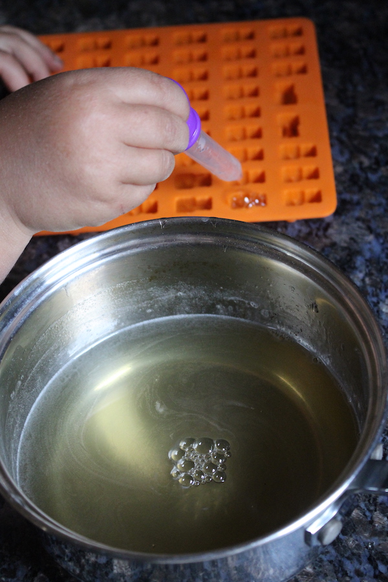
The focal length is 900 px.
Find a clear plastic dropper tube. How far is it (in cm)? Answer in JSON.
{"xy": [210, 150], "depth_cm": 43.6}
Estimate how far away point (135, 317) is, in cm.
44.6
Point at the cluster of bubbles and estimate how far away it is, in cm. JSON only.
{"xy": [200, 461], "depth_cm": 38.2}
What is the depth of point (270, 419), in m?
0.399
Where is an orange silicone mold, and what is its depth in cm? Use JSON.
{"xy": [235, 111], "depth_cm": 50.5}
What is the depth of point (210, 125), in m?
0.494
